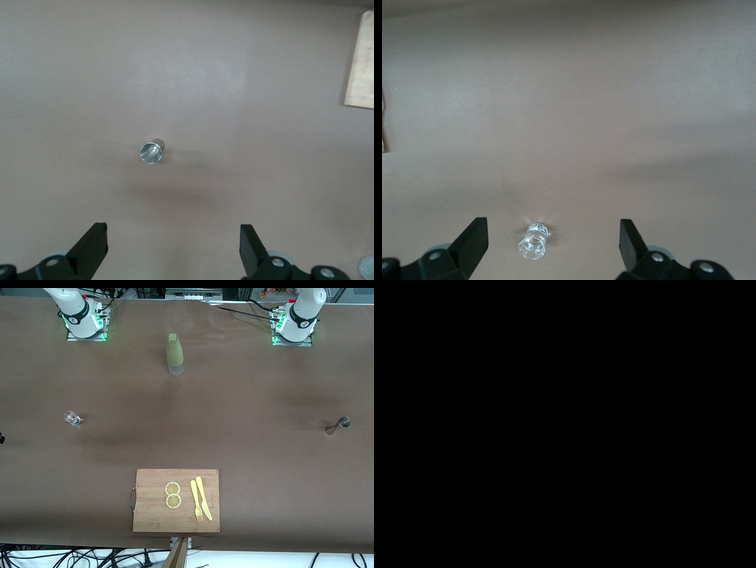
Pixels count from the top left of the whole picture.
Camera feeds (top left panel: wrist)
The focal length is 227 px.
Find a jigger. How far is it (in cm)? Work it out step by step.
Position in the image: (152, 153)
Edges: (146, 144), (161, 159)
Apparent size = √((161 - 146)² + (159 - 144)²) = 21 px
Real size ≈ 4.8 cm
Depth = focal length · real size / apparent size = 227 · 4.8 / 21 = 51.9 cm
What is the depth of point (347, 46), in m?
0.592
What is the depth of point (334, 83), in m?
0.606
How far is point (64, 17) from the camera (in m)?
0.567
